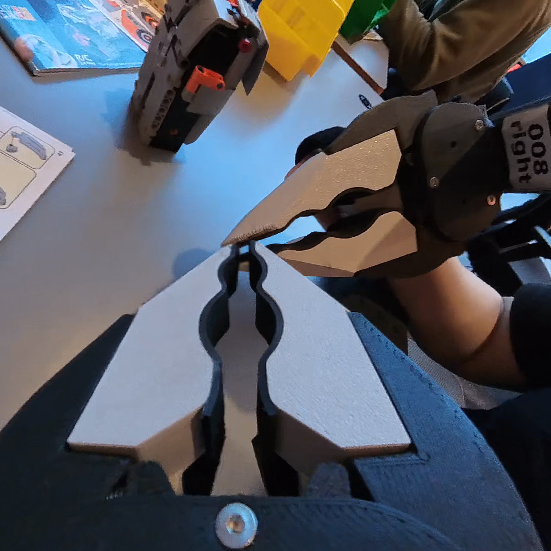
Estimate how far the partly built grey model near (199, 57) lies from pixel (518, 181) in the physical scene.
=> 8 inches
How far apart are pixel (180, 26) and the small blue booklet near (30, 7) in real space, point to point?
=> 6 inches
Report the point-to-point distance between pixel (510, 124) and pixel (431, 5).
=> 46 inches
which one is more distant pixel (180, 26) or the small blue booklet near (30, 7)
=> the small blue booklet near (30, 7)
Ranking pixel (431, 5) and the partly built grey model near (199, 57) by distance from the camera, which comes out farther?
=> pixel (431, 5)
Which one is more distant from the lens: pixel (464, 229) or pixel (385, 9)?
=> pixel (385, 9)
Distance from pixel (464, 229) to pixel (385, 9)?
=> 35 inches
